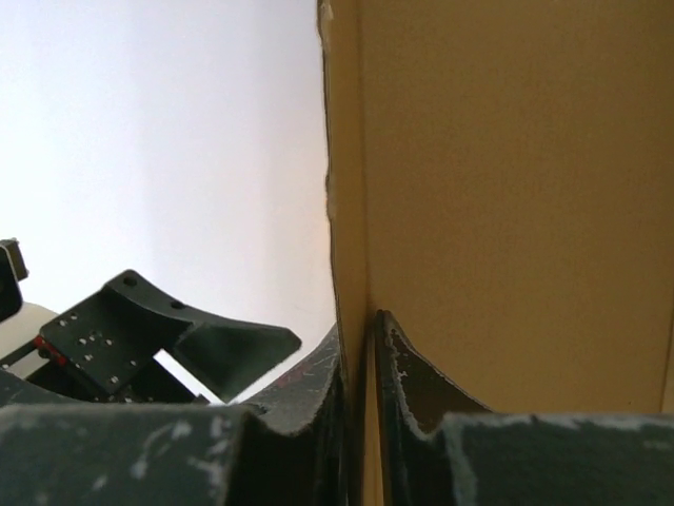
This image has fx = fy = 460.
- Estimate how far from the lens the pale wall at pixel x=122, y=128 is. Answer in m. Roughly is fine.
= 0.69
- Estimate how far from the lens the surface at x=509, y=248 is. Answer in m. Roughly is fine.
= 0.18
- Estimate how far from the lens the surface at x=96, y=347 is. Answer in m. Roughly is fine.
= 0.26
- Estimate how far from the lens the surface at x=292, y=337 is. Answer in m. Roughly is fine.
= 0.25
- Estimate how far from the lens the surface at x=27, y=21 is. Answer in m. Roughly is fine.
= 0.66
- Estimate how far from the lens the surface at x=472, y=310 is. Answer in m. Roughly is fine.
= 0.18
